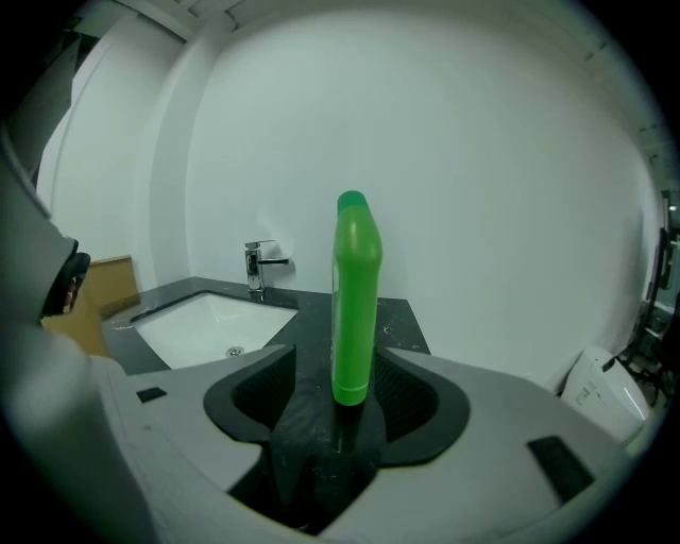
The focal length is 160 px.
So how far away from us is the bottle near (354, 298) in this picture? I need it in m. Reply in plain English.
The range from the camera to the bottle near (354, 298) is 0.12m.
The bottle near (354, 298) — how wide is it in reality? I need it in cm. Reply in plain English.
The true width of the bottle near (354, 298) is 4cm.
